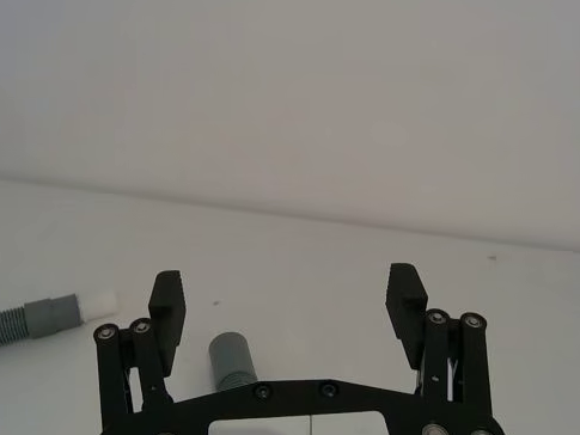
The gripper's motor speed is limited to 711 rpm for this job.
Which one is less deep in the scene, point x=498, y=84 or point x=298, y=204?
Point x=498, y=84

Which object, point x=290, y=161 or the short white stub at x=101, y=301, has more distance to the camera?
Point x=290, y=161

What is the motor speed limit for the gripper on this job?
The motor speed limit is 711 rpm.

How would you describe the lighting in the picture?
The lighting is soft and rather dim, with no harsh shadows.

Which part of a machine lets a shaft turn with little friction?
A bearing

What distance separates point x=532, y=399 from the camera (inches)?
About 12.5 in

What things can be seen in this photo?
A black two-fingered gripper, a grey ribbed hose with a pale end, and a grey cylindrical piece are in view.

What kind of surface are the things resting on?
They are on a plain, pale surface with a plain, pale wall-like backdrop behind it.

